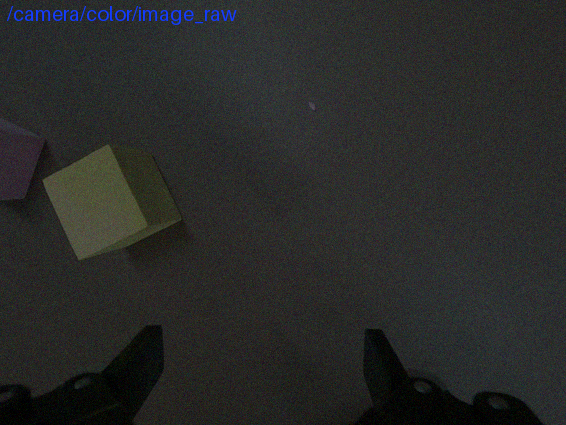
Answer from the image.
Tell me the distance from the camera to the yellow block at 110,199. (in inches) 9.3 in
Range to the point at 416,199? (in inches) 10.7 in
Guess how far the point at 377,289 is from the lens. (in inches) 11.1 in
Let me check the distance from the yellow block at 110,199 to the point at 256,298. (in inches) 5.5 in
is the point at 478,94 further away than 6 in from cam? Yes
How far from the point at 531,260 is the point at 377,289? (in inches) 4.8 in
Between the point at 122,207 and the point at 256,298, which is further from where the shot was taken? The point at 256,298
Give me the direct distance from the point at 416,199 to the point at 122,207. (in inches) 8.6 in
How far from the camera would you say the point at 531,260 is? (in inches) 10.5 in
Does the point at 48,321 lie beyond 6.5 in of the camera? Yes
